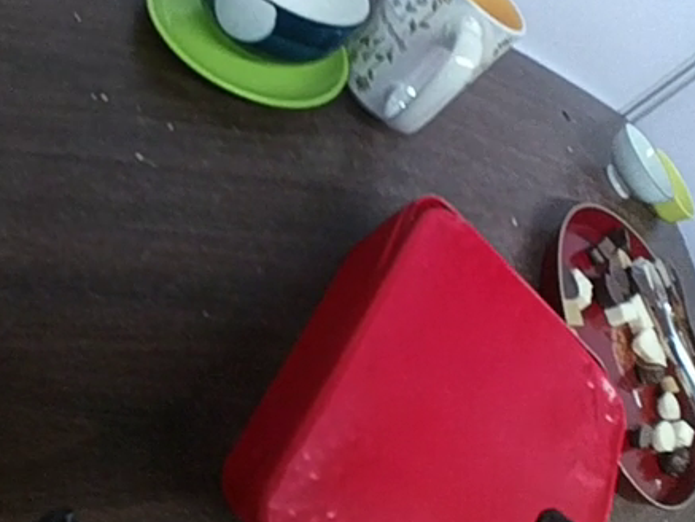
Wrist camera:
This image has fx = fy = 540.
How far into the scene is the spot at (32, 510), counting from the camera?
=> Roughly 16.2 centimeters.
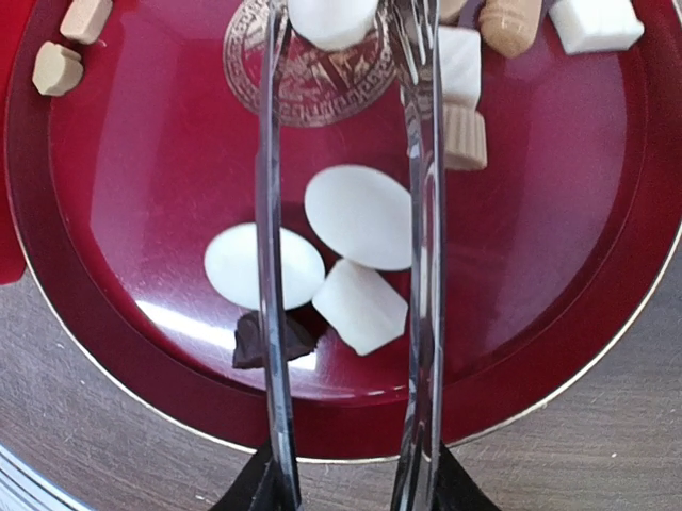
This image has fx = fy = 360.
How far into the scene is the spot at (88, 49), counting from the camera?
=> Roughly 12.8 centimeters.
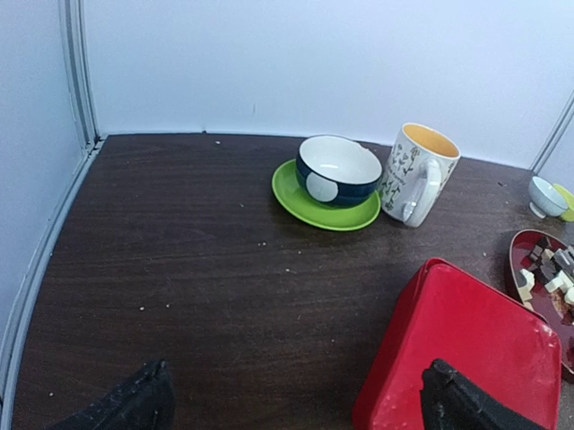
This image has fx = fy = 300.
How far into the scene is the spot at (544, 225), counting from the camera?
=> Roughly 51.0 centimeters.
